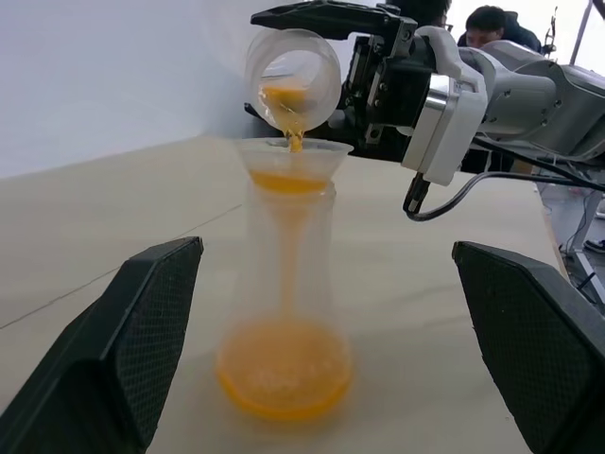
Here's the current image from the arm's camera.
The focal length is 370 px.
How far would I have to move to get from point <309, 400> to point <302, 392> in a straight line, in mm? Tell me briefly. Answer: The segment joining point <309, 400> and point <302, 392> has a length of 7 mm.
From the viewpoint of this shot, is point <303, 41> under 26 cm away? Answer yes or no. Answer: Yes.
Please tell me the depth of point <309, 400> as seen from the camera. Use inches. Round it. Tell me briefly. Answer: The depth of point <309, 400> is 9 in.
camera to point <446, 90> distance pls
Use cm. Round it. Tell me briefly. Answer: Point <446, 90> appears at a camera distance of 18 cm.
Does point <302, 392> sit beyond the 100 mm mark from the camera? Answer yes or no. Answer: Yes.
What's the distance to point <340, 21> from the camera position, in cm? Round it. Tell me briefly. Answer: Measured from the camera, point <340, 21> is 19 cm away.
